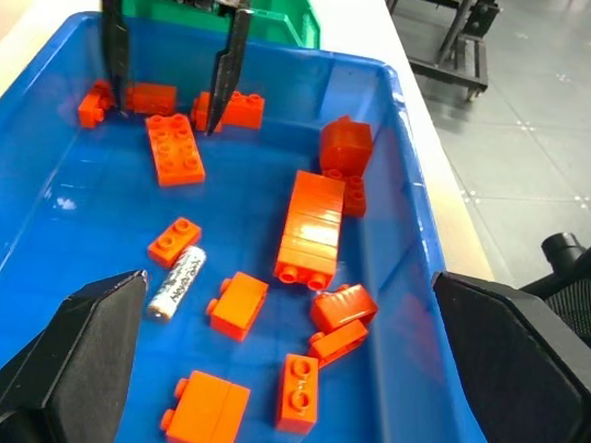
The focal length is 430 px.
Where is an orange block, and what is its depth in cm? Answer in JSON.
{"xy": [297, 400], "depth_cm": 18.5}
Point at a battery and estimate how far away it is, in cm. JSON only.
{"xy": [173, 290], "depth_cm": 21.8}
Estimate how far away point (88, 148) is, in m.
0.290
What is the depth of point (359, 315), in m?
0.216
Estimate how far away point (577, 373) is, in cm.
6.1
